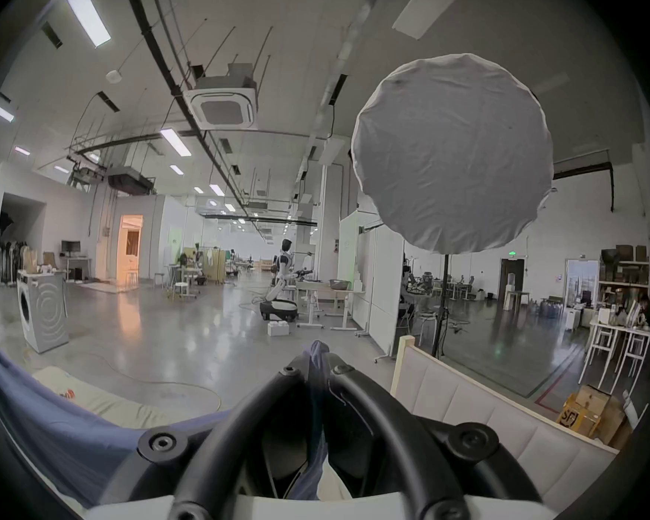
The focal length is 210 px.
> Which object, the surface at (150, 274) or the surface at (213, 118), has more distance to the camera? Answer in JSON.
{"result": "surface at (150, 274)"}
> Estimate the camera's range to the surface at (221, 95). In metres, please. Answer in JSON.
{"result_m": 2.02}
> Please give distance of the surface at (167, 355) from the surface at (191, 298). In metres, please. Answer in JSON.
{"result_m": 3.17}
